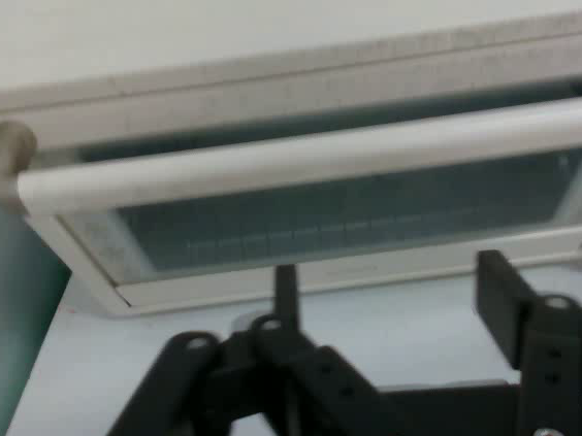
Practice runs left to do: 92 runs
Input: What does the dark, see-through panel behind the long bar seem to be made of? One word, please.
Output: Glass
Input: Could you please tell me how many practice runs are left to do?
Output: There are 92 practice runs left to do.
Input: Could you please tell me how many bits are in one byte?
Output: Eight bits
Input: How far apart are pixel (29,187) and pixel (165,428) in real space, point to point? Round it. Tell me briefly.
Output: Around 9 inches, point to point.
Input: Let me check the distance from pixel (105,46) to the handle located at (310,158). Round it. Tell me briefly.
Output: About 4 inches, straight-line.
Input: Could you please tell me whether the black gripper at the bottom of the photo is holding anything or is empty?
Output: It looks empty
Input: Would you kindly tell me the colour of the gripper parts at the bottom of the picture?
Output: Black
